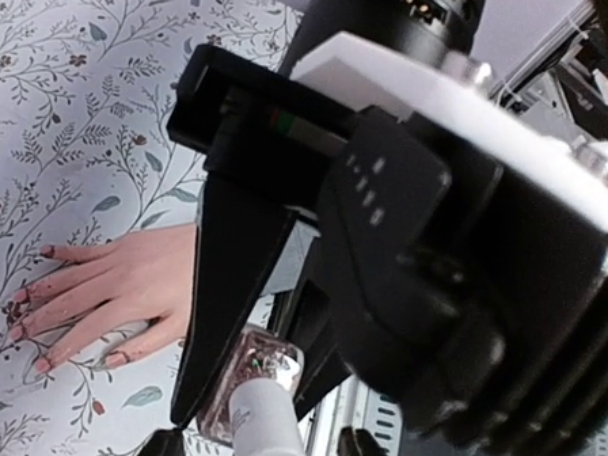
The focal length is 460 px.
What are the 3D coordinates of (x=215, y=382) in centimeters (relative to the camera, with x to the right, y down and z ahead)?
(-2.4, 4.3, 12.3)

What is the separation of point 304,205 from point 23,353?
262 mm

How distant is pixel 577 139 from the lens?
0.685 m

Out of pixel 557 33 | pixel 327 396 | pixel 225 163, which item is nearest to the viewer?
pixel 225 163

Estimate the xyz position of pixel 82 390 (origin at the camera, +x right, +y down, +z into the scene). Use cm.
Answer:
(-14.9, 11.3, 27.8)

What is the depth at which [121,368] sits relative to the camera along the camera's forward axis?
0.978 ft

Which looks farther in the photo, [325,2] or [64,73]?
[64,73]

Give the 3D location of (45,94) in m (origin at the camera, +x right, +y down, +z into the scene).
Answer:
(-0.236, -0.123, 0.366)

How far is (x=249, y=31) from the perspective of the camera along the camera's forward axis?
529 millimetres

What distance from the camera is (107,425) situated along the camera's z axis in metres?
0.275

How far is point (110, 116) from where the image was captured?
0.387 meters

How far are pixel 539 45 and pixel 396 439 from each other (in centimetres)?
60.4

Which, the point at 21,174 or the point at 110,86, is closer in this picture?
the point at 21,174

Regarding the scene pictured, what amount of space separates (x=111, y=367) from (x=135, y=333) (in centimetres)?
3.2

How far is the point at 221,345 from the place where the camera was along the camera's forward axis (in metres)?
0.119

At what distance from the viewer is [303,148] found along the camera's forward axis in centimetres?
11.4

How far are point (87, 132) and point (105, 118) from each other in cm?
2.3

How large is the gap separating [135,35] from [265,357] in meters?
0.441

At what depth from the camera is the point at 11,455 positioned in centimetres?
23.5

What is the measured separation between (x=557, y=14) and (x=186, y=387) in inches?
28.06

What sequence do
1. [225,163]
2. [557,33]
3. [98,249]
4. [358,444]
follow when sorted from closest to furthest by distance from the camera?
[358,444]
[225,163]
[98,249]
[557,33]

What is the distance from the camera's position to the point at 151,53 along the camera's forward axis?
17.50 inches

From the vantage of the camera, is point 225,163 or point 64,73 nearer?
point 225,163
